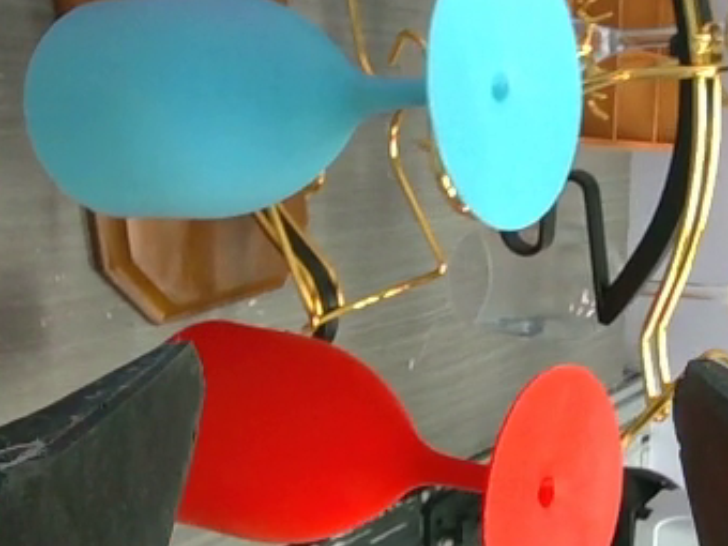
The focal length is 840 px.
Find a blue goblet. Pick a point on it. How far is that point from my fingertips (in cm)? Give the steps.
Where the fingertips would meet: at (435, 363), depth ~ 14.9 cm
Blue goblet: at (178, 101), depth ~ 25.1 cm
Forward = object depth - fingertip depth = 25.1 - 14.9 = 10.2 cm
Right of the fingertips ~ -7.9 cm
Down from the fingertips ~ -6.7 cm
Distance = sqrt(forward**2 + right**2 + down**2) = sqrt(10.2**2 + (-7.9)**2 + (-6.7)**2) = 14.5 cm
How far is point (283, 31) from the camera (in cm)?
25.7
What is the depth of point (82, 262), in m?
0.42
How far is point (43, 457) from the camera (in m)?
0.09
